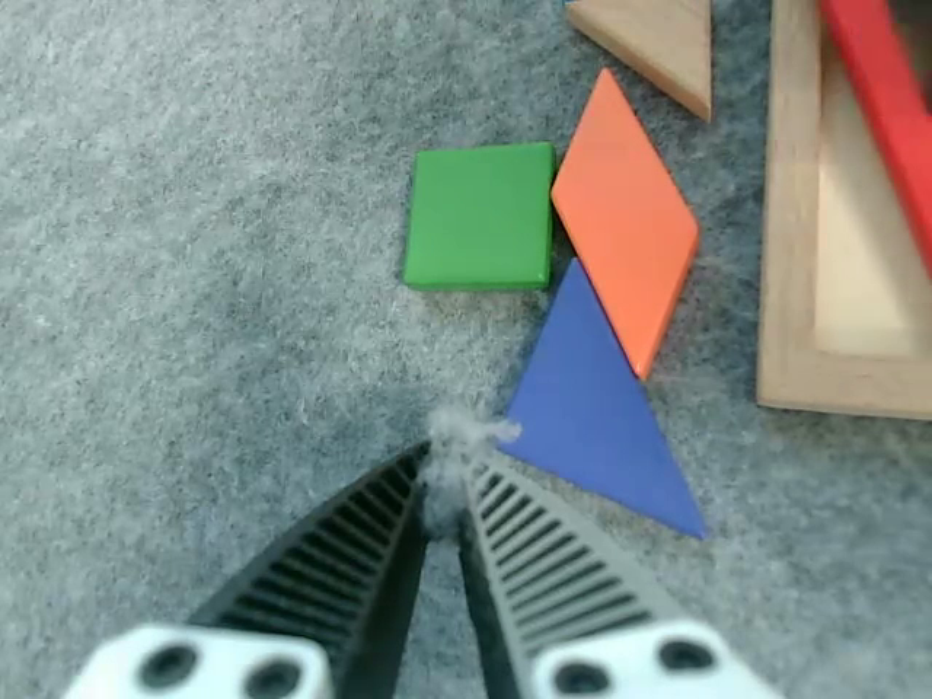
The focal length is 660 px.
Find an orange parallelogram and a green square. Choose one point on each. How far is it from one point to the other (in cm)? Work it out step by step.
Orange parallelogram: pixel (629, 222), depth ≈ 14.6 cm
Green square: pixel (481, 200), depth ≈ 16.0 cm
Difference in the image plane ≈ 3.4 cm
Depth difference = 16.0 − 14.6 = 1.4 cm
Total distance = √(difference in the image plane² + depth difference²) = √(3.4² + 1.4²) = 3.7 cm
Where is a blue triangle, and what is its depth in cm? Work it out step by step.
Pixel: (580, 408)
Edges: (520, 458), (646, 394)
Size in the image = √((646 − 520)² + (458 − 394)²) = 141 px
Actual size ≈ 3.0 cm
Distance = focal length × actual size / size in the image = 660 × 3.0 / 141 = 14.0 cm
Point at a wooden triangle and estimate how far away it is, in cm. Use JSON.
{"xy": [661, 37], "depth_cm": 15.2}
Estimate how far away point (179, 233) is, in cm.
20.5
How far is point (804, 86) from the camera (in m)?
0.139
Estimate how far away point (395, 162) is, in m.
0.182
